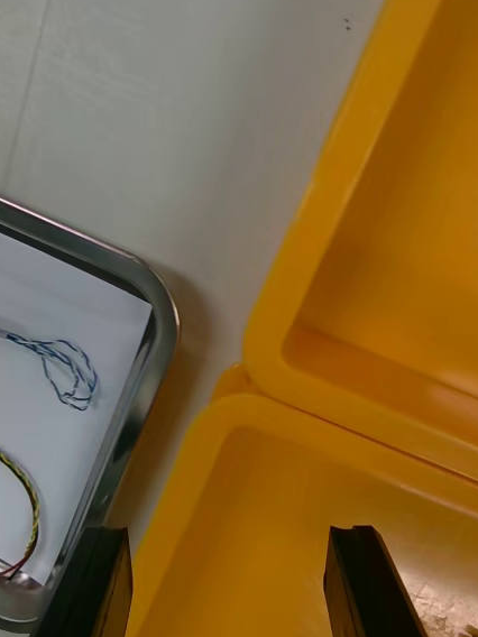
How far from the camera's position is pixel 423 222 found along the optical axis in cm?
22.4

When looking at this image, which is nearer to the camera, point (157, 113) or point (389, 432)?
point (389, 432)

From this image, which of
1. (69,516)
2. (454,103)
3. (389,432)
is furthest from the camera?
(69,516)

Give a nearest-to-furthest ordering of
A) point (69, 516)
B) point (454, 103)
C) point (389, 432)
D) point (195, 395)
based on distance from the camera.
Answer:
point (389, 432)
point (454, 103)
point (195, 395)
point (69, 516)

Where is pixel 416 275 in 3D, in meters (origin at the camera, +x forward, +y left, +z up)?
(0.230, -0.092, 0.022)

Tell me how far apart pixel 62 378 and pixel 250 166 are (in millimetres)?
161

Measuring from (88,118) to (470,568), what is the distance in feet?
1.108

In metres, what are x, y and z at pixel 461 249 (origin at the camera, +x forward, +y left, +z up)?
(0.225, -0.112, 0.035)

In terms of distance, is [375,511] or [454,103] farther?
[375,511]

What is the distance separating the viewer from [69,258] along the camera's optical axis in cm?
24.0

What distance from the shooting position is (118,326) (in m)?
0.248

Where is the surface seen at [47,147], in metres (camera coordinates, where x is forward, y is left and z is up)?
(0.230, 0.100, 0.090)

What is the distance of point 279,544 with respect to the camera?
0.274 m

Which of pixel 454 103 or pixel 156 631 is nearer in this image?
pixel 454 103

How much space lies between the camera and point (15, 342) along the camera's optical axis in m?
0.255

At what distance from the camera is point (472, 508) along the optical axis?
18.7 centimetres

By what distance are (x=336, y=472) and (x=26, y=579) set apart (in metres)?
0.219

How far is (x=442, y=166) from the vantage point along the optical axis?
0.217 meters

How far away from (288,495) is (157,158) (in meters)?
0.206

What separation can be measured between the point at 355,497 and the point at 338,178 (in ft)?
0.623

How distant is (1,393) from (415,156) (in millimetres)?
266

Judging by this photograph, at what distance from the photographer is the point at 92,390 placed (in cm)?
25.8

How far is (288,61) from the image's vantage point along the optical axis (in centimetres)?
21.2
